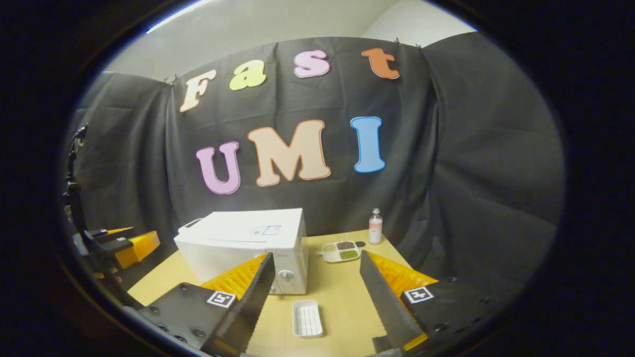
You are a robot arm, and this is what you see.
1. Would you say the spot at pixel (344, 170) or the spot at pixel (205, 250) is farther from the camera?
The spot at pixel (344, 170).
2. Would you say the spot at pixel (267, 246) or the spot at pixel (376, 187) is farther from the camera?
The spot at pixel (376, 187).
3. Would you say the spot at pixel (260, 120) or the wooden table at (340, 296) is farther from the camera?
The spot at pixel (260, 120).
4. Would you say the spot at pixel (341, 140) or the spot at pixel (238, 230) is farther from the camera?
The spot at pixel (341, 140).
